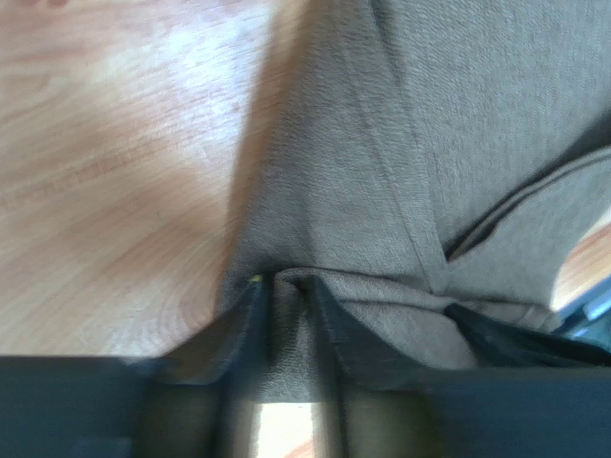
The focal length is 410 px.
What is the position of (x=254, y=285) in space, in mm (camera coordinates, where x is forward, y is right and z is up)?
(128, -16, -18)

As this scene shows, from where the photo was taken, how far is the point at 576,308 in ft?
1.149

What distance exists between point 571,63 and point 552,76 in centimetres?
1.2

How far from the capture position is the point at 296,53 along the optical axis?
120mm

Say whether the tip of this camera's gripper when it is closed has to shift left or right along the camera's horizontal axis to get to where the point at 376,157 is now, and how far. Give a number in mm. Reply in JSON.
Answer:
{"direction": "right", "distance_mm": 32}

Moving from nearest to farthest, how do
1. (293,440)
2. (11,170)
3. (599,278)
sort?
(11,170) → (293,440) → (599,278)

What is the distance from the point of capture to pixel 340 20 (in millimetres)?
123

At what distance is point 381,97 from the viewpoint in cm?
14.0

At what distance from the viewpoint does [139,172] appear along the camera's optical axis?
11.2cm

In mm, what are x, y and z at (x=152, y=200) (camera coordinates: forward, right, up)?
(118, -44, 8)

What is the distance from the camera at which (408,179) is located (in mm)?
163

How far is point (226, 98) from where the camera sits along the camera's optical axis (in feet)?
0.379

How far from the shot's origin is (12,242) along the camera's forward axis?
103 millimetres

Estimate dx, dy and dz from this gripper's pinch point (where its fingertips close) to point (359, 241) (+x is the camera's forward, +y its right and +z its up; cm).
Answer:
(1.5, 2.8, 1.6)

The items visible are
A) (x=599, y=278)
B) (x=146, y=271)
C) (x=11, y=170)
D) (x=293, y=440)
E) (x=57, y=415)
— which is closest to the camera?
(x=57, y=415)

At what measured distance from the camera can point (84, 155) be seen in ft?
0.338

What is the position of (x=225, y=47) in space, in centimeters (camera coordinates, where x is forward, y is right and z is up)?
(10.9, -2.1, 4.8)

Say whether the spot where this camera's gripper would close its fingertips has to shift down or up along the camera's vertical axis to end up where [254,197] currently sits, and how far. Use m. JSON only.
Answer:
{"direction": "up", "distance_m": 0.031}

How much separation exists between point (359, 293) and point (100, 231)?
9.8 cm

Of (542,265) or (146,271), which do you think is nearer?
(146,271)

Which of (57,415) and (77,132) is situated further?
(77,132)

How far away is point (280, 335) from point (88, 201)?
76 millimetres

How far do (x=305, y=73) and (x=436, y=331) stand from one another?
0.130 metres

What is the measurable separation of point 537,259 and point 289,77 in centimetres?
19.7

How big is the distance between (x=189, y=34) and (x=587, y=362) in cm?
22.4

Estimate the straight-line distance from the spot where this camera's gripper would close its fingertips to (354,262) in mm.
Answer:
32
